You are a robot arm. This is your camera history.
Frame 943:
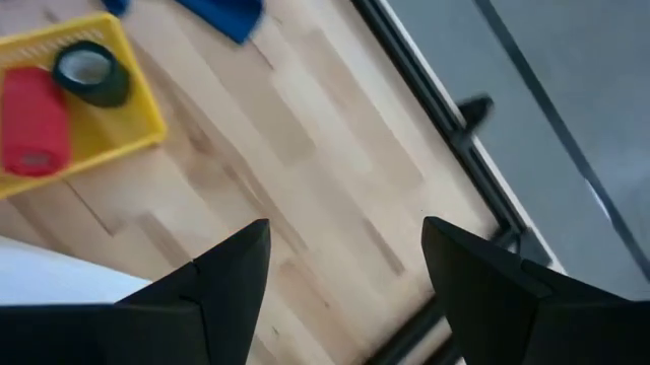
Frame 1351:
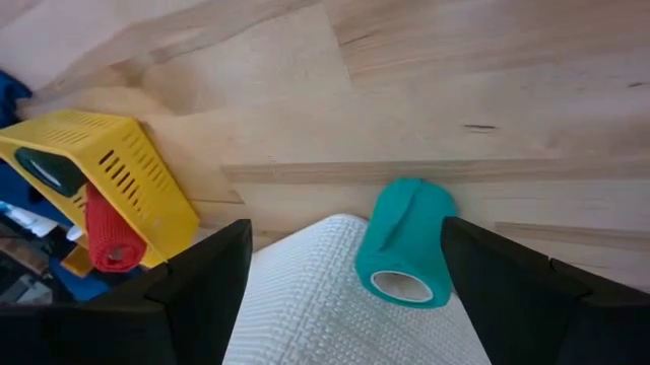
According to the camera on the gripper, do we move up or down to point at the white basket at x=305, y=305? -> down
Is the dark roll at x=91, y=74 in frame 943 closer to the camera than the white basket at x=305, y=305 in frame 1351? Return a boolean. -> false
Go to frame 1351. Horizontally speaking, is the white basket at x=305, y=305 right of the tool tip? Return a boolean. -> false
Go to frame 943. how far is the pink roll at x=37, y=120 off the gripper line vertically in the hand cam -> up by 1.2 cm
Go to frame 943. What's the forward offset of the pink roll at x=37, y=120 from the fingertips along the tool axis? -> 15.1 cm
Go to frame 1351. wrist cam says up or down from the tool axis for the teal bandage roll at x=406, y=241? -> down
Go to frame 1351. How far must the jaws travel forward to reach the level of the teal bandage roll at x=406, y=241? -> 4.1 cm
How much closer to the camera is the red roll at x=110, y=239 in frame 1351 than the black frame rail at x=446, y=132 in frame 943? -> 18.5 cm
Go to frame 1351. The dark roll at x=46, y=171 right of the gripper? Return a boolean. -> false
